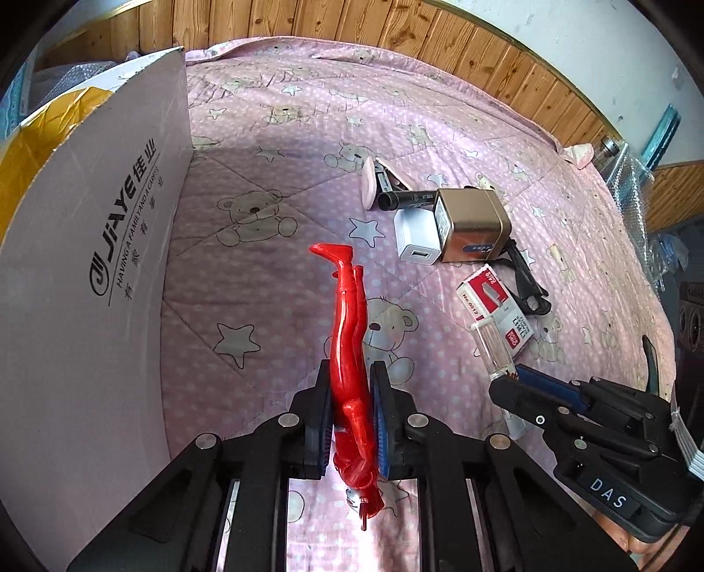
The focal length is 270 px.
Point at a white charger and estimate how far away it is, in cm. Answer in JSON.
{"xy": [416, 231], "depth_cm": 19.7}
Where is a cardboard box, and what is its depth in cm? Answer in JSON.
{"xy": [482, 292], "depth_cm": 19.1}
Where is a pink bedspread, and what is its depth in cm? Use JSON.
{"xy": [287, 116], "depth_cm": 27.1}
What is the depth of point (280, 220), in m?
0.198
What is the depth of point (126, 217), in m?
0.098
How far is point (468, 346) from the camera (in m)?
0.185
